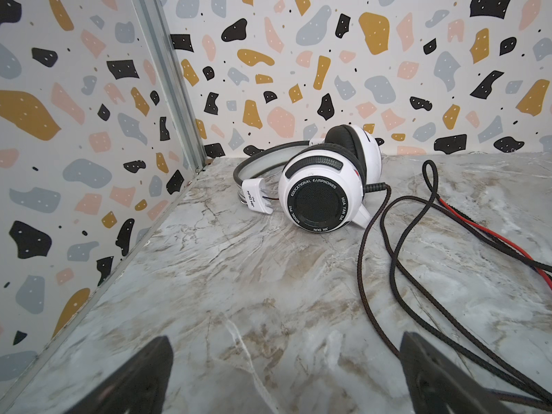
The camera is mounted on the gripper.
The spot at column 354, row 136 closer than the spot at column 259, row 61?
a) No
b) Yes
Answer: b
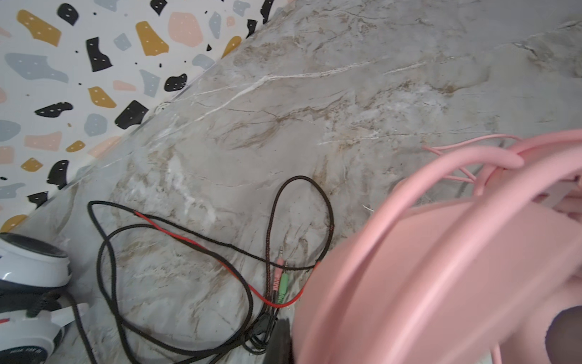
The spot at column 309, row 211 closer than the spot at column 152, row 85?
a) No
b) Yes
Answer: b
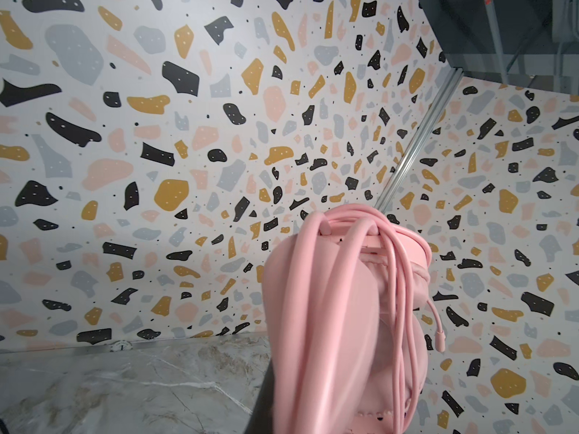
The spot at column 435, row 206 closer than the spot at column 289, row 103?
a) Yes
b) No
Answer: b
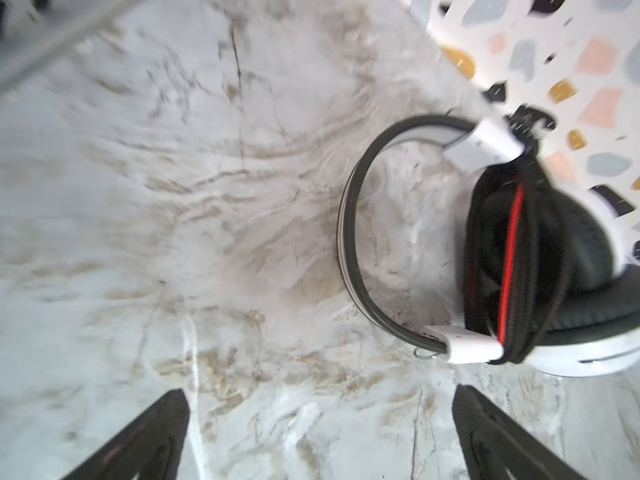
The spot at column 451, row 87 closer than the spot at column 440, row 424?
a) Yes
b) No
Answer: b
